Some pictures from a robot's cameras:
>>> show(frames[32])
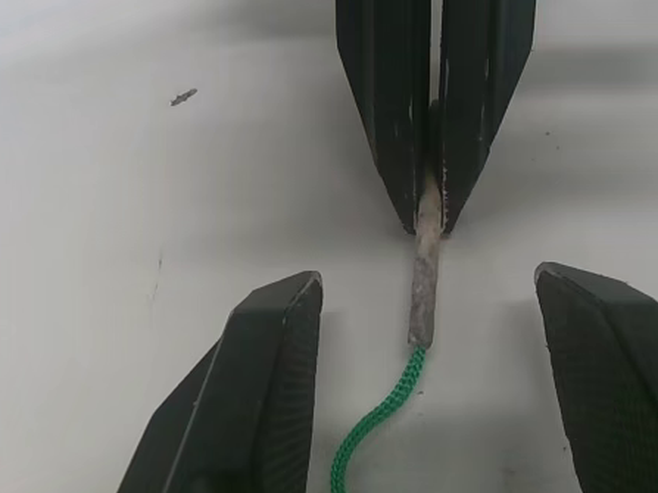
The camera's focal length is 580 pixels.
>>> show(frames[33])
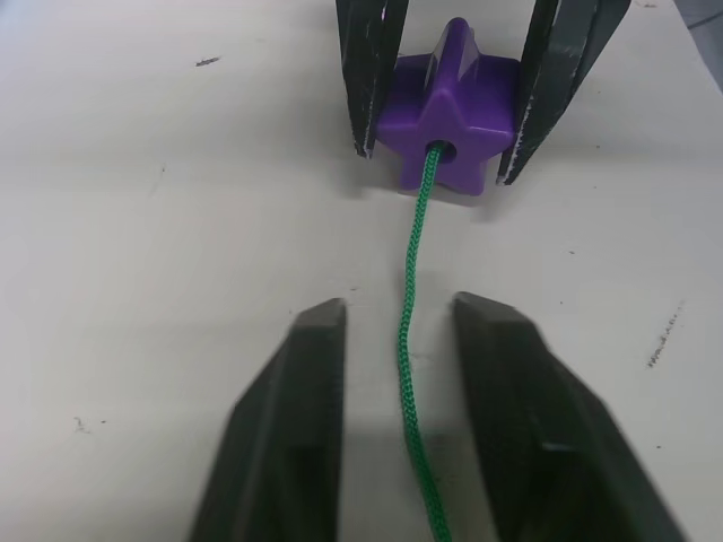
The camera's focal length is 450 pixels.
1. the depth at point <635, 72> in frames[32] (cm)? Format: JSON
{"value_cm": 12.9}
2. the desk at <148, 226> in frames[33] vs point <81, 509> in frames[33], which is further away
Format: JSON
{"value": "desk at <148, 226> in frames[33]"}
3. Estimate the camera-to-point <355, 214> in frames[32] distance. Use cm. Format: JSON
{"value_cm": 12.6}
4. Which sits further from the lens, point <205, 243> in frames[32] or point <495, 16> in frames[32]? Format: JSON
{"value": "point <205, 243> in frames[32]"}
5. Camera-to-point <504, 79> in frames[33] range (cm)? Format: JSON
{"value_cm": 10.4}
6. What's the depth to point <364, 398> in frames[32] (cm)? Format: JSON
{"value_cm": 11.0}
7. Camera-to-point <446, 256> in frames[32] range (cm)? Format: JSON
{"value_cm": 11.8}
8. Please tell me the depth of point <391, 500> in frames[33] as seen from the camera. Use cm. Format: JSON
{"value_cm": 8.3}
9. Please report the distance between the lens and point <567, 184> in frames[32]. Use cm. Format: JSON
{"value_cm": 12.0}
